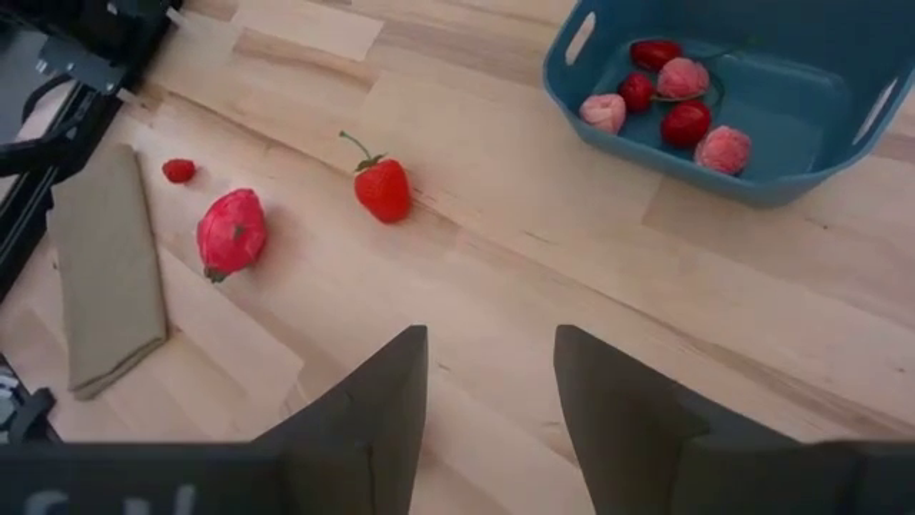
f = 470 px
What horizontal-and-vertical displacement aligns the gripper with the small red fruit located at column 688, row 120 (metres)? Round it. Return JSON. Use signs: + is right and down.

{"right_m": 0.12, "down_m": -0.04}

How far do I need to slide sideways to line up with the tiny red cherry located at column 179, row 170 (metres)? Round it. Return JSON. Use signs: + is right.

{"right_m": -0.27}

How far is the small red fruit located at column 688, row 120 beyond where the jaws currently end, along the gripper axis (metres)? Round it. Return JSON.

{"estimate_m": 0.17}

